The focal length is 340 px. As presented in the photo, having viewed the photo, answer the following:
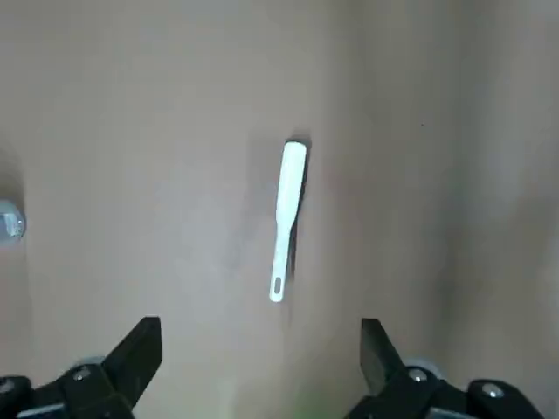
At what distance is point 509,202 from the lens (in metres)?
0.642

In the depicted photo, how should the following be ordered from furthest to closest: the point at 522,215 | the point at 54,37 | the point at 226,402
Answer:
the point at 226,402, the point at 522,215, the point at 54,37

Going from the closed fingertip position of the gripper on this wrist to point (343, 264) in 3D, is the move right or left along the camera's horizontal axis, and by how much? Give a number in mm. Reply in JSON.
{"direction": "right", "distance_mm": 130}

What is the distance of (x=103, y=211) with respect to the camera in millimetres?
640

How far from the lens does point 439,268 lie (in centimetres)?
66.0

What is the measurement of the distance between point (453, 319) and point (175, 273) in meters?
0.559

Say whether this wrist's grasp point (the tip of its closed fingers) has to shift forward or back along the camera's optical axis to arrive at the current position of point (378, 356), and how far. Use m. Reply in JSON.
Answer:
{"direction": "back", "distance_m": 0.046}

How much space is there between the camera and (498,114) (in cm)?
61.9

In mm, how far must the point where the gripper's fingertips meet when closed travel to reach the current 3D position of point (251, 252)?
500

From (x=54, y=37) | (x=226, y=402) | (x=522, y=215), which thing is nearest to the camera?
(x=54, y=37)

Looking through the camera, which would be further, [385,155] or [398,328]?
[398,328]

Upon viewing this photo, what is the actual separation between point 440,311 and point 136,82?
2.379 ft

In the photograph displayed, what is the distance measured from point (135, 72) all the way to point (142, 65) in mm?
19

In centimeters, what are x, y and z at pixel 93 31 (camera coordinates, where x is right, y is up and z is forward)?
(-33.2, 32.4, 59.5)

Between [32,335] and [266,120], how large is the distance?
631mm

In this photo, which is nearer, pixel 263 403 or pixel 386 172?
pixel 386 172

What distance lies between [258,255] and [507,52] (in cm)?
58.7

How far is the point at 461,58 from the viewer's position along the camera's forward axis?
605 millimetres

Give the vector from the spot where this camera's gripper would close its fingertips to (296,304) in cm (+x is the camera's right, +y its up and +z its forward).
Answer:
(3.9, -12.7, 51.2)

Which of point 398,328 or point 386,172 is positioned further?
point 398,328

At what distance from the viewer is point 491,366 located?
689 millimetres

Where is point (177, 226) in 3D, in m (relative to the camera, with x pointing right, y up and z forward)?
(-0.197, -0.023, 0.645)

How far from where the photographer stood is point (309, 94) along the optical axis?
2.009 feet

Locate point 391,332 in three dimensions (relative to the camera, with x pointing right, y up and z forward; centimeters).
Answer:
(22.2, -23.7, 67.8)

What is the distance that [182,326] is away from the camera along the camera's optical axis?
67.3 centimetres

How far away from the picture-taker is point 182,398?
2.279ft

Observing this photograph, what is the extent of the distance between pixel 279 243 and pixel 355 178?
19.0cm
